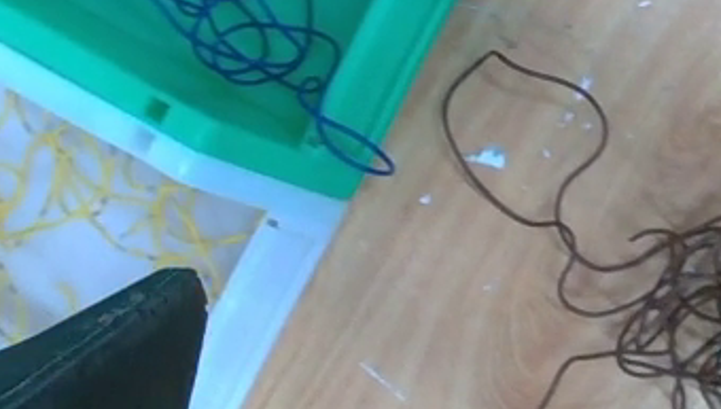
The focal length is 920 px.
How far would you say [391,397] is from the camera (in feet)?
1.15

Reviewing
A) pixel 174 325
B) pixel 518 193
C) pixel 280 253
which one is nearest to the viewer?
pixel 174 325

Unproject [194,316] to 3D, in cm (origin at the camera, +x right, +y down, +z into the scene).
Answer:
(-2.6, 1.8, 15.1)

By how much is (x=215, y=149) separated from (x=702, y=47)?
6.93 inches

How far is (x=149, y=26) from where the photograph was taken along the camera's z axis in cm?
34.6

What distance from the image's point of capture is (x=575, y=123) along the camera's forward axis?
1.079 ft

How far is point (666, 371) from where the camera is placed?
330 mm

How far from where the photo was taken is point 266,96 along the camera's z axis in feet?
1.09

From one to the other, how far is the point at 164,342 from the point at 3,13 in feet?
0.57

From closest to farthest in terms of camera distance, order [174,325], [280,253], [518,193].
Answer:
[174,325] → [280,253] → [518,193]

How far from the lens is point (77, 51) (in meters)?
0.27

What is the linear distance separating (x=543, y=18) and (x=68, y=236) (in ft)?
0.65

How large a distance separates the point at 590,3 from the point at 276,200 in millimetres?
134

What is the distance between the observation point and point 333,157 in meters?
0.30

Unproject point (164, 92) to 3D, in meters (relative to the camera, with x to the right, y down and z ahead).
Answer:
(-0.056, -0.033, 0.272)

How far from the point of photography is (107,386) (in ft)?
0.38

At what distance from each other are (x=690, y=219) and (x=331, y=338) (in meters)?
0.14

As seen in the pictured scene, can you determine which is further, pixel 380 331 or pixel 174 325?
pixel 380 331

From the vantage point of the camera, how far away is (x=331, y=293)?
350 mm

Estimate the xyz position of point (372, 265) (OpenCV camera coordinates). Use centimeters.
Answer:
(0.5, 2.3, 34.7)

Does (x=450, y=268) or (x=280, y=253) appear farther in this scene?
(x=450, y=268)

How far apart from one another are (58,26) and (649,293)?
218 millimetres

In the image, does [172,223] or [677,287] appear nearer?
[677,287]
